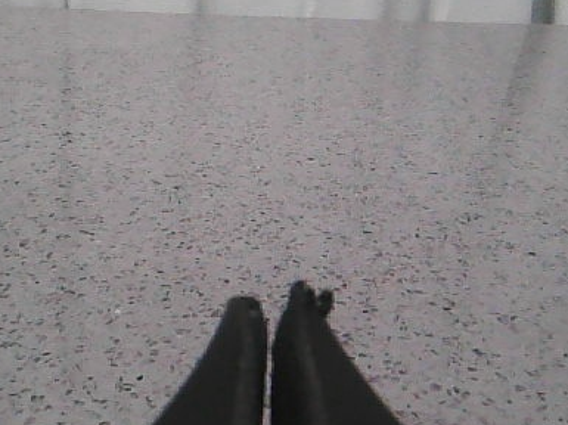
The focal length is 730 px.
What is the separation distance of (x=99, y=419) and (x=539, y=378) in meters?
0.136

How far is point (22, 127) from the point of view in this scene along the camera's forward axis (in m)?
0.375

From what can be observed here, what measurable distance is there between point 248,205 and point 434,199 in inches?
3.42

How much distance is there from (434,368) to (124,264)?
0.118 m

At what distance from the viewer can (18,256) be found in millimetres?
277

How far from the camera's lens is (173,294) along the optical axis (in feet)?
0.863

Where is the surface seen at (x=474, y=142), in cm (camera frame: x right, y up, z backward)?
(10.4, 3.8, -39.8)

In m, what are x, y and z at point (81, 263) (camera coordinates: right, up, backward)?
(-0.076, -0.019, -0.276)

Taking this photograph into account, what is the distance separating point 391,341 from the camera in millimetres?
250

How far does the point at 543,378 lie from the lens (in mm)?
240

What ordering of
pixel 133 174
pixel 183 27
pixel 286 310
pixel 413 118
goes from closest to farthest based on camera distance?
pixel 286 310, pixel 133 174, pixel 413 118, pixel 183 27

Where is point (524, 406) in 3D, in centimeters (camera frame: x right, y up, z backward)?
(7.2, -5.8, -22.9)

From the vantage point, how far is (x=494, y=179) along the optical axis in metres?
0.361

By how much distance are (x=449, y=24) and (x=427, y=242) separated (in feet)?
1.158

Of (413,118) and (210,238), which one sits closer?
(210,238)

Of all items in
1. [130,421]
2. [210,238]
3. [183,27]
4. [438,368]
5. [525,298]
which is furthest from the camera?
[183,27]

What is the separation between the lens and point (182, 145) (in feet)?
1.211

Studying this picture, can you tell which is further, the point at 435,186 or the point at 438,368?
the point at 435,186

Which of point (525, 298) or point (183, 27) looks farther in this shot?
point (183, 27)

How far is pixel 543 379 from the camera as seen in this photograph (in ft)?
0.786

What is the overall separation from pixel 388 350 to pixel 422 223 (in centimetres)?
8.8

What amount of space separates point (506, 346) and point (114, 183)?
0.590ft

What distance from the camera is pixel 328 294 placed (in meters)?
0.247
